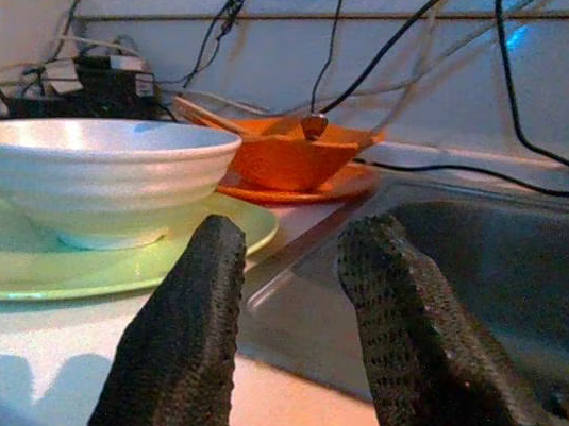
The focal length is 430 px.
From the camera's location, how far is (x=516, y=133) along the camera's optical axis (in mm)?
463

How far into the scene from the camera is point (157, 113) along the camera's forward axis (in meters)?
0.72

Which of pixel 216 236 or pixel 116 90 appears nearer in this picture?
pixel 216 236

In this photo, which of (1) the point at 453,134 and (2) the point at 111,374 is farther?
(1) the point at 453,134

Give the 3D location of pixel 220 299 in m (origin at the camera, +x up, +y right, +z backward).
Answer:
(-0.014, -0.011, -0.072)

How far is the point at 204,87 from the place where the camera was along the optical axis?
69.5 cm

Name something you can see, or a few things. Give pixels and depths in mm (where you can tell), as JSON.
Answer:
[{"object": "orange plate", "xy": [296, 197], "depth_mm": 401}, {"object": "orange dish", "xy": [296, 156]}]

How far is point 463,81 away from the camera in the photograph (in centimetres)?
51.8

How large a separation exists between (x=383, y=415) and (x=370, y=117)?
1.808 ft

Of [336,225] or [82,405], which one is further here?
[336,225]

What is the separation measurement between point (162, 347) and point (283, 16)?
60.1 centimetres

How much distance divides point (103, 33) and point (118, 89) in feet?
0.63

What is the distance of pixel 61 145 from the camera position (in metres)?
0.30

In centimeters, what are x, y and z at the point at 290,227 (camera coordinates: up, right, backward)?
(-1.1, 0.4, -33.8)

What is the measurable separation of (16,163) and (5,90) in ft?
2.06

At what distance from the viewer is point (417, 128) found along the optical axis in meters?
0.57

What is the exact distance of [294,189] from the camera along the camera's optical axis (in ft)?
1.38

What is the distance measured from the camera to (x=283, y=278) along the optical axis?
248 mm
